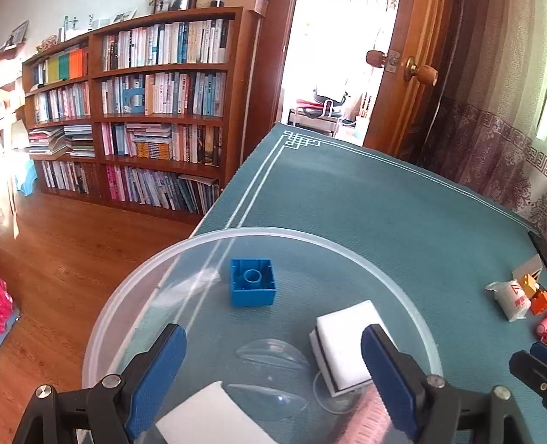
Pixel 304,195 — depth? Report lengths in inches. Round it.
Answer: 13 inches
how far away is pixel 193,107 from the camera in this shot
Report lengths in inches. Round it.
Answer: 41 inches
the camera and pixel 230,158 less than 80 inches apart?
Answer: Yes
Pixel 192,351 is how far from the camera? Report lengths in inches. Round it.
Answer: 6 inches
Find out if pixel 462,433 is farther than 3 inches from the camera
Answer: Yes
